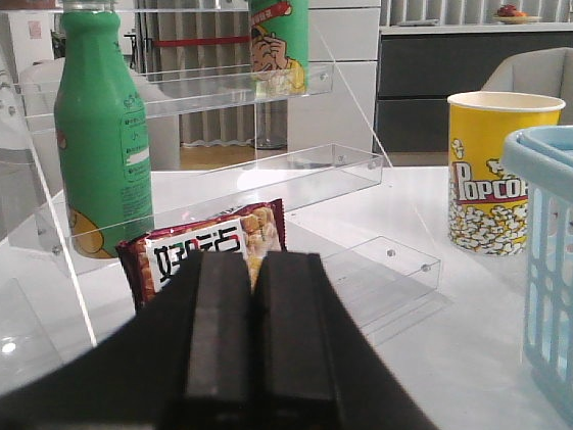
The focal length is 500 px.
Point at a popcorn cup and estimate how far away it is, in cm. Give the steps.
Position in the image: (486, 217)
Edge pixels: (500, 255), (506, 92)
Span in pixels = √((506 − 500)² + (255 − 92)²) = 163 px
True span ≈ 19.6 cm
Depth = focal length × true span ÷ span in pixels = 500 × 19.6 ÷ 163 = 60.1 cm
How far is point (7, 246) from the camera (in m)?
0.646
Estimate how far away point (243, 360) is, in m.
0.078
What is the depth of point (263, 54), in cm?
53.9
